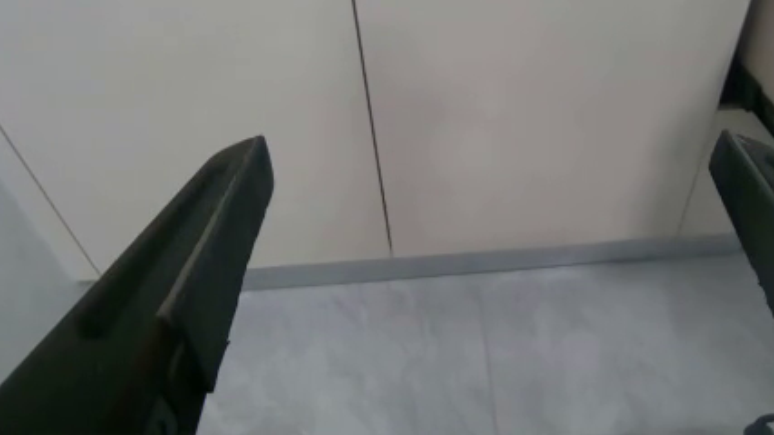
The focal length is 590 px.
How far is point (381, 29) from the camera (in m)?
0.621
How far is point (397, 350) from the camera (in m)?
0.887
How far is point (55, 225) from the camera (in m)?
0.747
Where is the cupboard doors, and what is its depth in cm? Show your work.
Pixel: (562, 29)
Edges: (365, 51), (731, 51)
Apparent size = 731 − 365 = 366 px
Actual size ≈ 41.6 cm
Distance from the camera = focal length × actual size ÷ apparent size = 590 × 41.6 ÷ 366 = 67.1 cm
